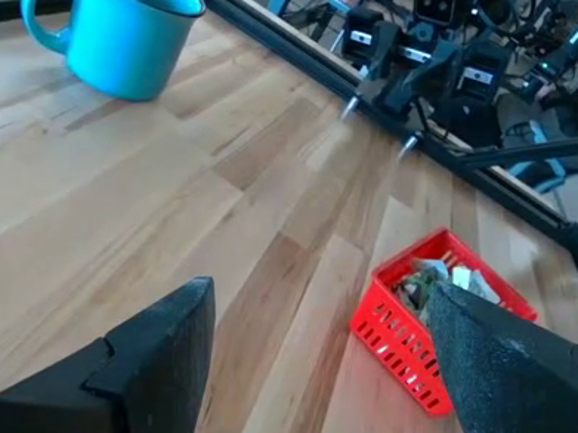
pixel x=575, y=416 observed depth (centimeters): 6.3
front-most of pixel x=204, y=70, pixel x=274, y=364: pixel x=274, y=364
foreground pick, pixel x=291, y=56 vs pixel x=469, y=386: pixel x=469, y=386
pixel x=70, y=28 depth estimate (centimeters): 41.9
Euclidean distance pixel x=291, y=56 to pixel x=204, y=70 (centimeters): 21.6
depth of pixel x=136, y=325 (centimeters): 7.9
